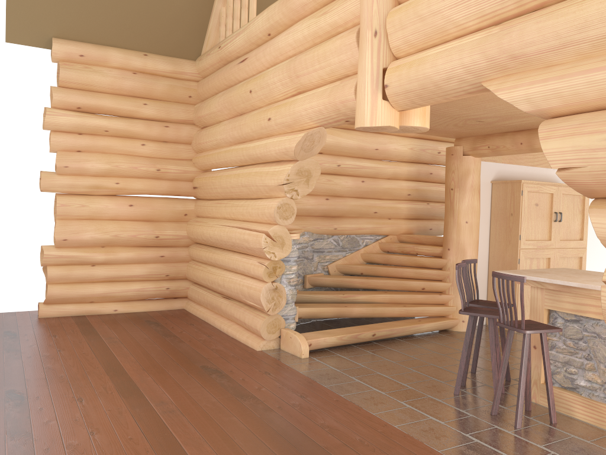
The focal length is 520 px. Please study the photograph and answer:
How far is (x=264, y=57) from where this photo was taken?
6.90 meters

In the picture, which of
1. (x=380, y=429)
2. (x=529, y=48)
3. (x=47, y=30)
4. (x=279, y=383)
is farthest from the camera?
(x=47, y=30)

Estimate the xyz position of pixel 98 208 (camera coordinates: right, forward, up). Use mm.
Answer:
(-3350, 8599, 315)

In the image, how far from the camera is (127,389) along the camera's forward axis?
5191 millimetres

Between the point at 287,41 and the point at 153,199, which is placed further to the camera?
the point at 153,199

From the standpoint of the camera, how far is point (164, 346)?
683 cm

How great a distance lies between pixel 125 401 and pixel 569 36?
4.59 meters

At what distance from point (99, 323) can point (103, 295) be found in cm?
78

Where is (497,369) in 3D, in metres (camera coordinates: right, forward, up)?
(1.92, 5.17, -1.40)

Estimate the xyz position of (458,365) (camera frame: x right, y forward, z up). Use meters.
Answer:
(1.88, 6.36, -1.68)

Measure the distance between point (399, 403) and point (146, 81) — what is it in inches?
260

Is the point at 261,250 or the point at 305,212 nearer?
the point at 261,250

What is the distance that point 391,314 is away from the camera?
309 inches

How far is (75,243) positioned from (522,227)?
7.12 m

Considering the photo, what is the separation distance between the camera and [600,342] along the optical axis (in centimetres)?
466

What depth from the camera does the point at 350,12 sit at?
522 cm

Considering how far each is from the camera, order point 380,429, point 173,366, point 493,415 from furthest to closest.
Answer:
1. point 173,366
2. point 493,415
3. point 380,429

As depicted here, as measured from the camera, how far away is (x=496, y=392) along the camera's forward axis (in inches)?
189

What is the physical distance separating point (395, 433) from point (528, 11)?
11.0ft

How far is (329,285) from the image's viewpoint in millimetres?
8446

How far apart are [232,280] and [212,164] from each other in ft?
7.00

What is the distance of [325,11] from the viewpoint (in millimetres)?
5606

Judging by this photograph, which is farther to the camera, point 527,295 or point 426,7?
point 527,295
